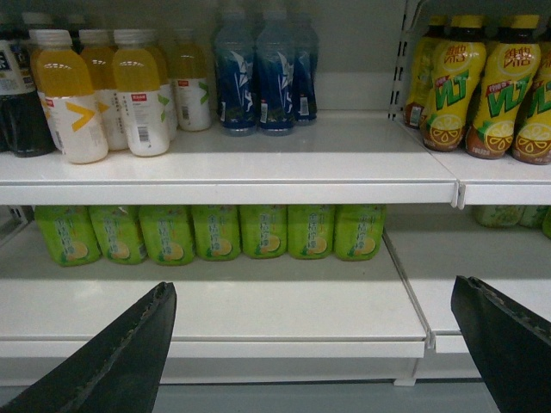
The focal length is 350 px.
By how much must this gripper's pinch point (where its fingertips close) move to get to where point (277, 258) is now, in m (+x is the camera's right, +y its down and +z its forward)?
(-0.018, 0.076, 0.636)

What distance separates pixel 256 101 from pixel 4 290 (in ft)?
1.985

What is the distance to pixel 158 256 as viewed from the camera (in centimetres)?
69.8

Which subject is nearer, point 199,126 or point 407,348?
point 407,348

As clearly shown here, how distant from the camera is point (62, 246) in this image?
0.682 metres

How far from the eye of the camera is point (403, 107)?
76.5 centimetres

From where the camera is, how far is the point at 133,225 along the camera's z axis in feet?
2.195

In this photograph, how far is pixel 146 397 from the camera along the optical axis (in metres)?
0.084

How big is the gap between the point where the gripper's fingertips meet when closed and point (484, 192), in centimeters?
46.7

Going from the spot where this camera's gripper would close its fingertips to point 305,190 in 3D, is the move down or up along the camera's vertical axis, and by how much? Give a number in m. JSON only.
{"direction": "up", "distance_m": 0.053}

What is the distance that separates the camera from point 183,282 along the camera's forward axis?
67.7cm

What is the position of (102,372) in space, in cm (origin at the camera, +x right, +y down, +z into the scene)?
(-3.4, 3.1, 6.5)

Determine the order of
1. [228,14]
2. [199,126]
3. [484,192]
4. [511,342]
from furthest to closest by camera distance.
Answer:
1. [199,126]
2. [228,14]
3. [484,192]
4. [511,342]

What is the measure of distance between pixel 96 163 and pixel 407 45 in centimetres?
62.5

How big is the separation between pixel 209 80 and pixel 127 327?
26.64 inches

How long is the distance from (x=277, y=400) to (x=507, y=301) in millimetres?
670

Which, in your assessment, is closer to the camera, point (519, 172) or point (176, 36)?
point (519, 172)

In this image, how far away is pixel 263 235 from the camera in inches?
27.49

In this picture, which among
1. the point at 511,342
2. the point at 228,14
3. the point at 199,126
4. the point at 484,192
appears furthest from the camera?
the point at 199,126

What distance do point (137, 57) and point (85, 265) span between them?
45.1 centimetres

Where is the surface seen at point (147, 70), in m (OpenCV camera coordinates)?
(-0.195, -0.206, 0.500)

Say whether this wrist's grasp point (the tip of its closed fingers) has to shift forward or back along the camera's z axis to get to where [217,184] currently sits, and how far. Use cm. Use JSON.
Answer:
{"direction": "forward", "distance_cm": 38.0}

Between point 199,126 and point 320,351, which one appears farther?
point 199,126

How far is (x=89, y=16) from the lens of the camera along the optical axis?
615mm

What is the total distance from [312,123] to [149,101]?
1.089 feet

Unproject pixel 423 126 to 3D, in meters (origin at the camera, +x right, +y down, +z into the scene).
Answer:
(0.245, -0.148, 0.597)

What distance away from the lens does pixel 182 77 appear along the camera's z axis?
622mm
